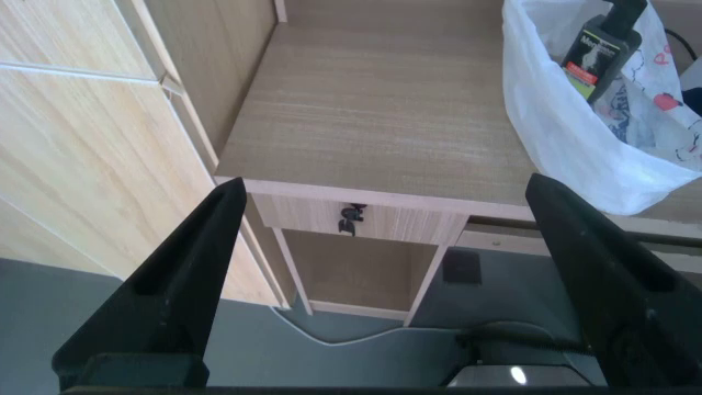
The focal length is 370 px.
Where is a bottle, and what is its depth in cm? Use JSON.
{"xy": [606, 45], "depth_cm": 42.4}
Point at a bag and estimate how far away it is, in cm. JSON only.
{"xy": [615, 147], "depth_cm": 32.5}
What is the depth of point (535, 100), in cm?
39.9
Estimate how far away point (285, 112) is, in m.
0.485
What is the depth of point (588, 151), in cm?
34.8
